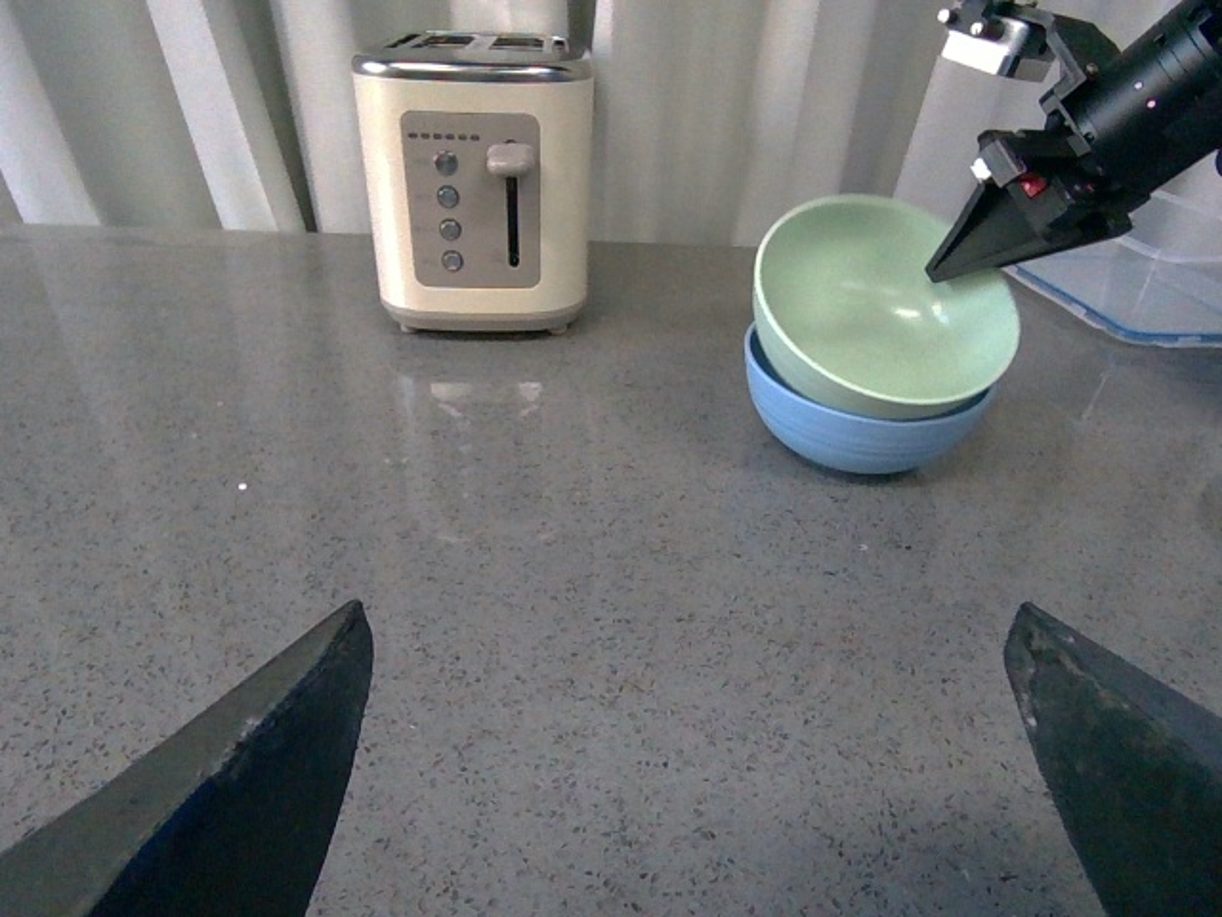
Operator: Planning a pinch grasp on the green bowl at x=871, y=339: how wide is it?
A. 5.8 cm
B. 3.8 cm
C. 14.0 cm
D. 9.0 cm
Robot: C
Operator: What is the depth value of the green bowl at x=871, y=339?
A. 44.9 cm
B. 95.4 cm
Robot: A
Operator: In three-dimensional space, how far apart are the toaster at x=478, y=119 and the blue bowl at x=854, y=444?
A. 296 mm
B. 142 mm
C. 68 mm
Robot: A
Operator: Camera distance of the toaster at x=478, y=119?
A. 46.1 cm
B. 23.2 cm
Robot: A
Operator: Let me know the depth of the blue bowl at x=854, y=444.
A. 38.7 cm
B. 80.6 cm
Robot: A
